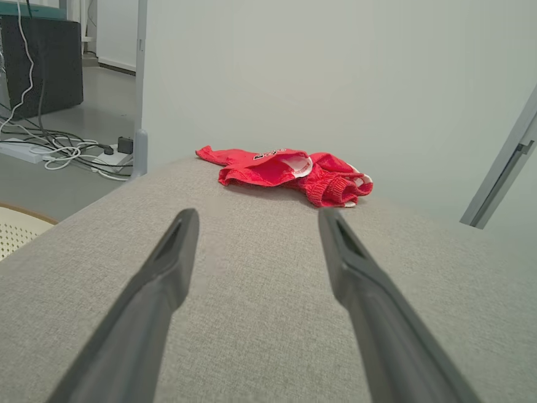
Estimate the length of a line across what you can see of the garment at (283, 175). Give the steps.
Real span ~ 24.8 cm
Opposite edges: (222, 169), (372, 185)
Apparent span = sqrt((372 - 222)**2 + (185 - 169)**2) = 151 px
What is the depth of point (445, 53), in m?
0.686
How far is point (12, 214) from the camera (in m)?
0.659
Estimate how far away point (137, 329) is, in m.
0.064
